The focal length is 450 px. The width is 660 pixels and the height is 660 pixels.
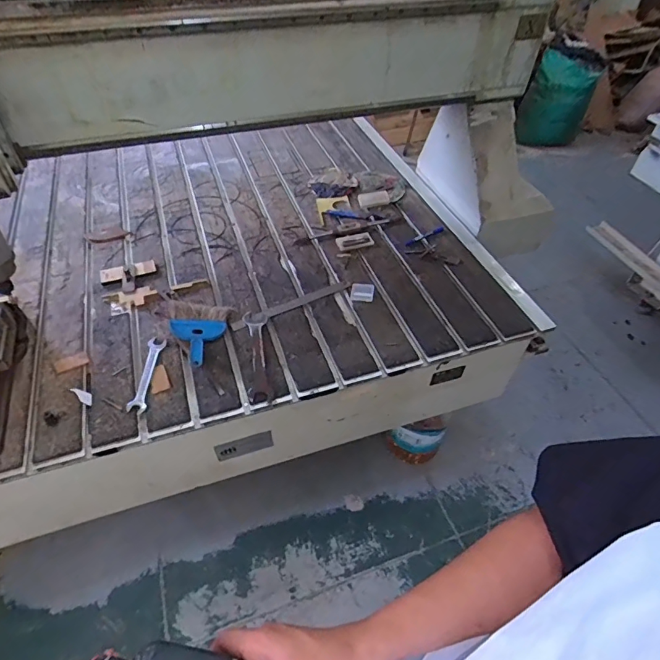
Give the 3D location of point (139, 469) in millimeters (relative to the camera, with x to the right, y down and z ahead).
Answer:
(-436, 318, 1025)

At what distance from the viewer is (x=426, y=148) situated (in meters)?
1.44

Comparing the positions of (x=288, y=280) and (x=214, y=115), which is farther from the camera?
(x=288, y=280)

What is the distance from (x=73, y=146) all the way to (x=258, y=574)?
1260mm

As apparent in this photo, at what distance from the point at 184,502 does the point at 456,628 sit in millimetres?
1201

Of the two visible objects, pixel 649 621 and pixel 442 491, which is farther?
pixel 442 491

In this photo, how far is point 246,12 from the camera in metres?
0.90

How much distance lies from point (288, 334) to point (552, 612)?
791mm

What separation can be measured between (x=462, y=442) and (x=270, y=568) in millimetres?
808

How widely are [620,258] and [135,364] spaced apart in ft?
7.33

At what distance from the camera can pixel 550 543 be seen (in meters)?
0.41

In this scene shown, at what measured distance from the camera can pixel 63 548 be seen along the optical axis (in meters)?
1.39

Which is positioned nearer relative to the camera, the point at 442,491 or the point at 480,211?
the point at 480,211

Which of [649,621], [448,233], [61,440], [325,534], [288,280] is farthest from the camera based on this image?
[325,534]

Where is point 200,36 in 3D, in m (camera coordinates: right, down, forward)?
(-0.258, -0.584, 0.893)

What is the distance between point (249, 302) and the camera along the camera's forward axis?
110.6 cm

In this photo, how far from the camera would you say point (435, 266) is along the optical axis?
119.3cm

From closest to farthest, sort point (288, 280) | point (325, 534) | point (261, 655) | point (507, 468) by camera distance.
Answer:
point (261, 655) → point (288, 280) → point (325, 534) → point (507, 468)

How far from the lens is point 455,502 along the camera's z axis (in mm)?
1532

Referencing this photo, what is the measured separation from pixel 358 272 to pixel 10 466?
0.85m

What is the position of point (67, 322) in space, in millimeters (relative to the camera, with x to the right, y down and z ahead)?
(-610, -17, 1044)

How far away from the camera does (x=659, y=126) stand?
194.8cm

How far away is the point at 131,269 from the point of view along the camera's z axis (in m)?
1.15
